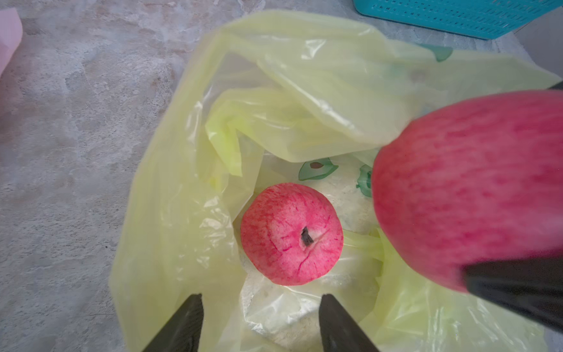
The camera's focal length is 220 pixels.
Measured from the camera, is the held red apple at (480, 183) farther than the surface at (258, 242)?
Nope
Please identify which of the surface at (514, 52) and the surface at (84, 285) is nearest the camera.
The surface at (84, 285) is closer.
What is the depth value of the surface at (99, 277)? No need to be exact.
151 mm, roughly.
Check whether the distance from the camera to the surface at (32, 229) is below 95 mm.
Nope
